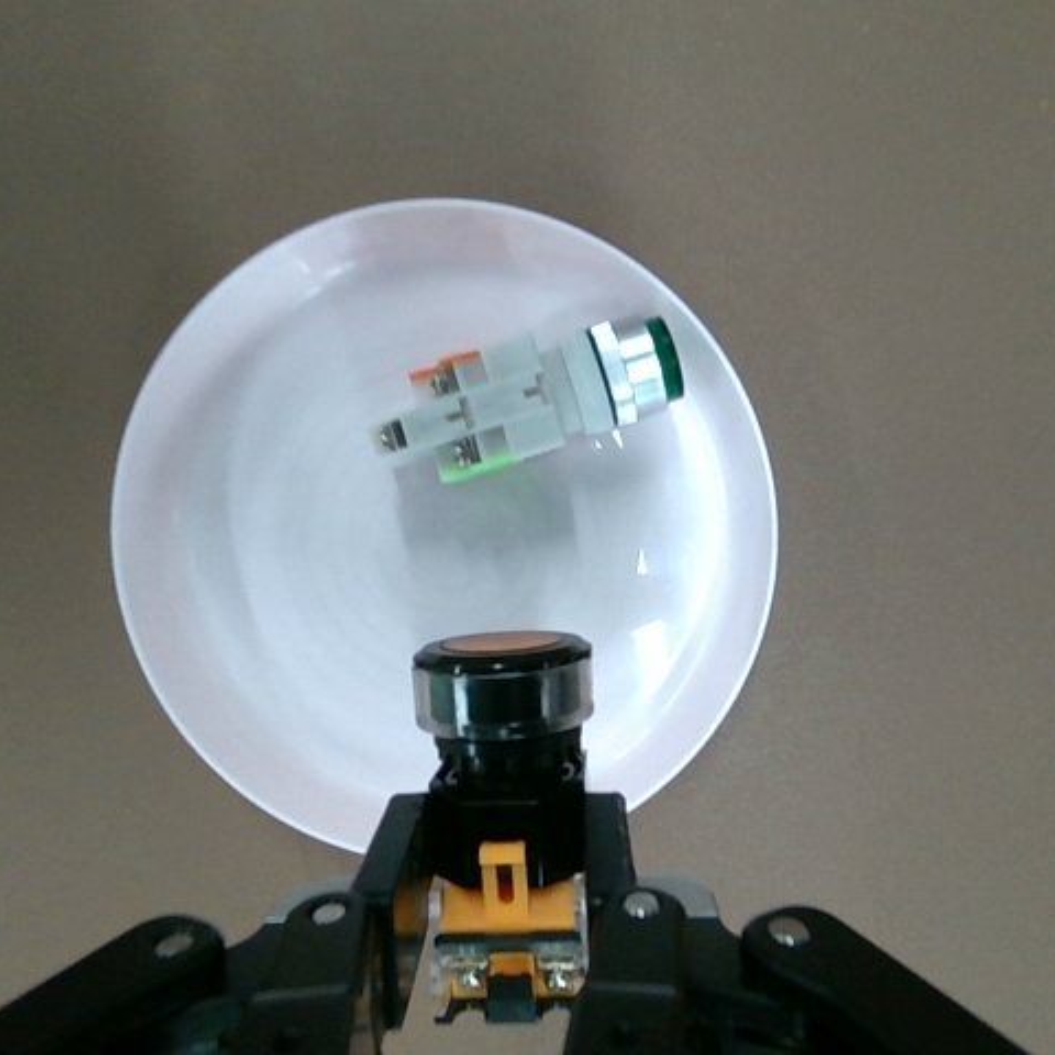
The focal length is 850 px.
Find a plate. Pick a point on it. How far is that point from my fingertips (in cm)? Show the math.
Where the fingertips would meet: pixel (505, 840), depth ≈ 16.4 cm
Plate: pixel (284, 565), depth ≈ 25.2 cm
Forward = object depth - fingertip depth = 25.2 - 16.4 = 8.8 cm
Right of the fingertips ≈ -7.1 cm
Down from the fingertips ≈ -4.9 cm
Straight-line distance = √(forward² + right² + down²) = √(8.8² + (-7.1)² + (-4.9)²) = 12.3 cm
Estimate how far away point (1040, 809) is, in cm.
25.5
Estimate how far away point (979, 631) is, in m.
0.25
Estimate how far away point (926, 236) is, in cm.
24.4
